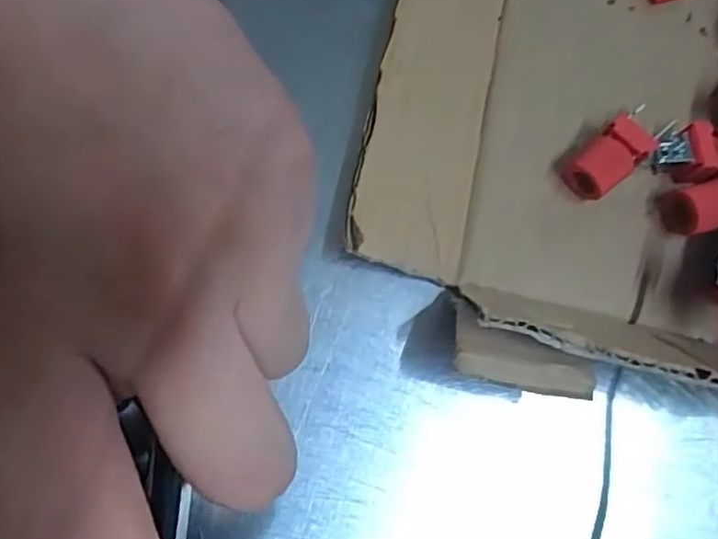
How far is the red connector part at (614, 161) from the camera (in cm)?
17.8
